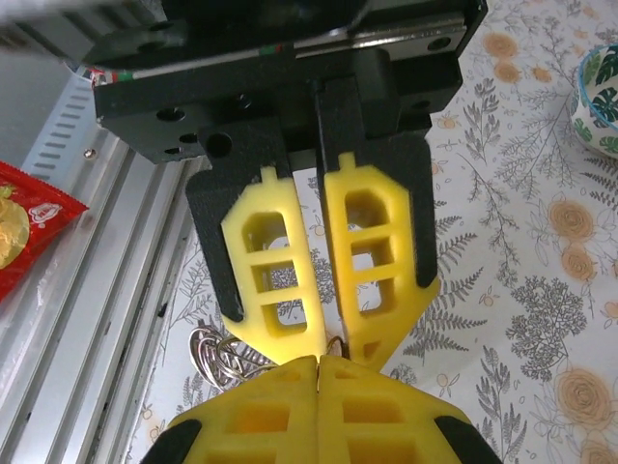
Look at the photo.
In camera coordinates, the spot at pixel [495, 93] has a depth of 387 millimeters.
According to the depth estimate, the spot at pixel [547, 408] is 265 millimeters from the camera.
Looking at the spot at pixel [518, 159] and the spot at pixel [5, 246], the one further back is the spot at pixel [518, 159].
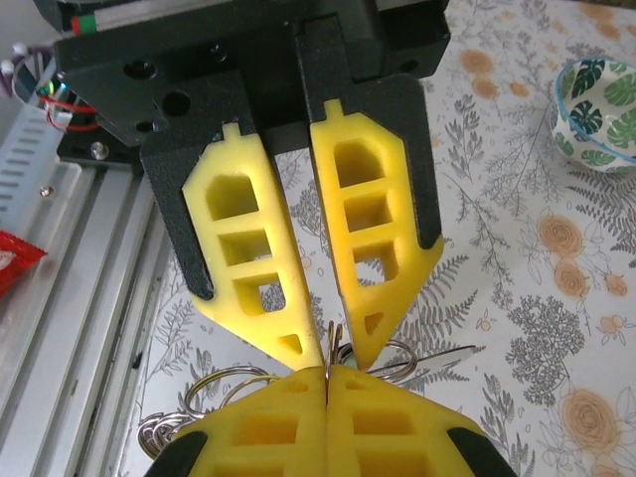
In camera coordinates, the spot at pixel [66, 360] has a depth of 252 millimeters.
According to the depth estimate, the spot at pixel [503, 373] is 277 millimeters from the camera.
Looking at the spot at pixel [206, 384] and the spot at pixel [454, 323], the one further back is the spot at pixel [454, 323].
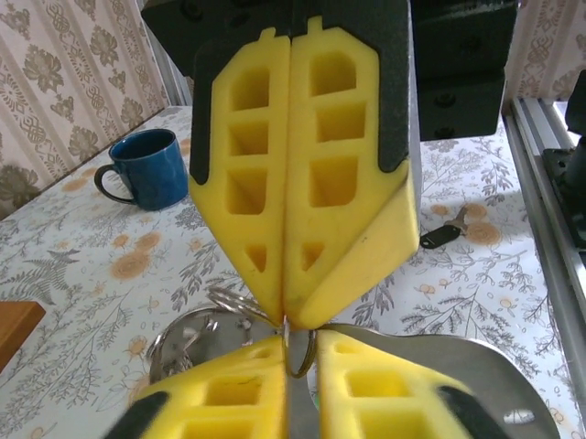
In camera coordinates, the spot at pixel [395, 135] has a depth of 69 millimeters.
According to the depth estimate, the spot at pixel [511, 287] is 331 millimeters from the camera.
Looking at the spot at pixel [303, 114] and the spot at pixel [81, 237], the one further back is the spot at pixel [81, 237].
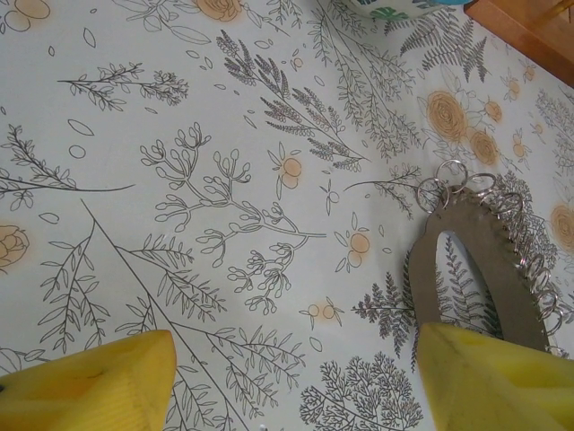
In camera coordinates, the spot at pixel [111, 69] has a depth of 164 millimeters.
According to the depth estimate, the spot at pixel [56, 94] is 152 millimeters from the camera.
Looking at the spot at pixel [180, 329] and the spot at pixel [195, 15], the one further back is the spot at pixel [195, 15].
